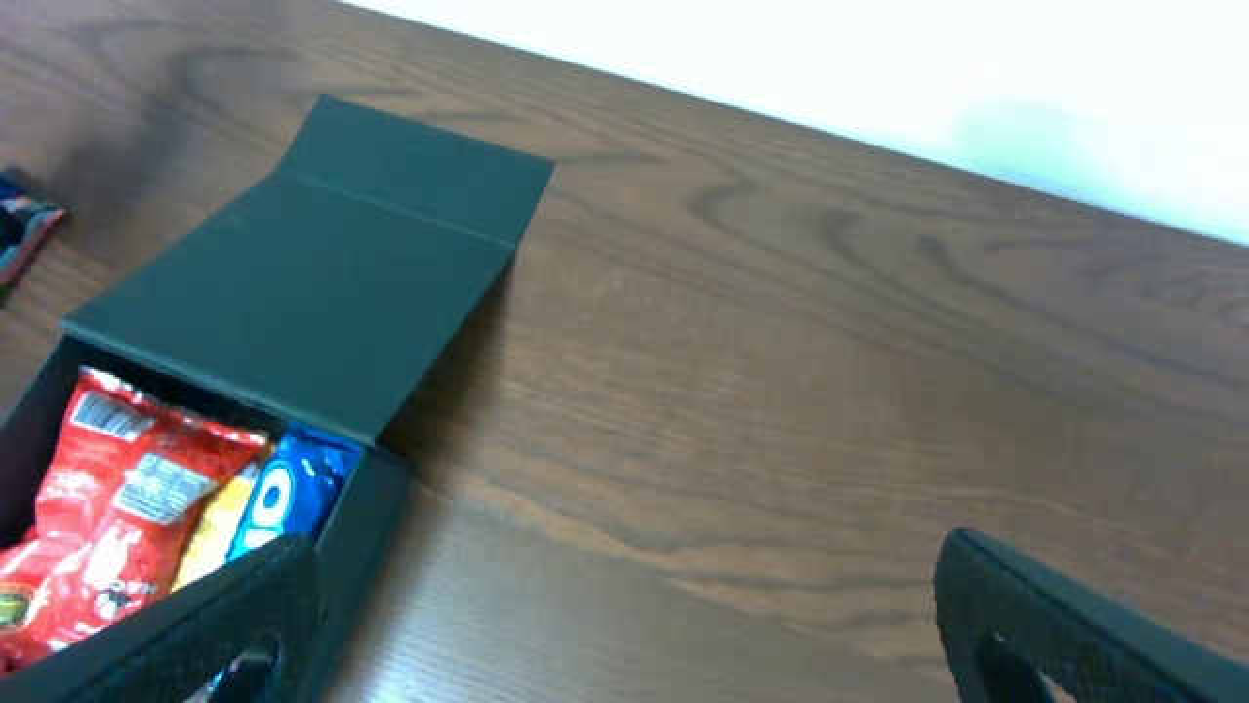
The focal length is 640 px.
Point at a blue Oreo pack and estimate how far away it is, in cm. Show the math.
Pixel: (315, 457)
Edge pixels: (255, 482), (324, 519)
Span in the image = √((324 − 255)² + (519 − 482)²) = 78 px
Physical span ≈ 4.1 cm
Distance from the camera = focal length × physical span / span in the image = 640 × 4.1 / 78 = 33.6 cm
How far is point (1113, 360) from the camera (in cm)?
42.8
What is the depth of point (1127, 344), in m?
0.431
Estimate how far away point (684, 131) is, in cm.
48.9
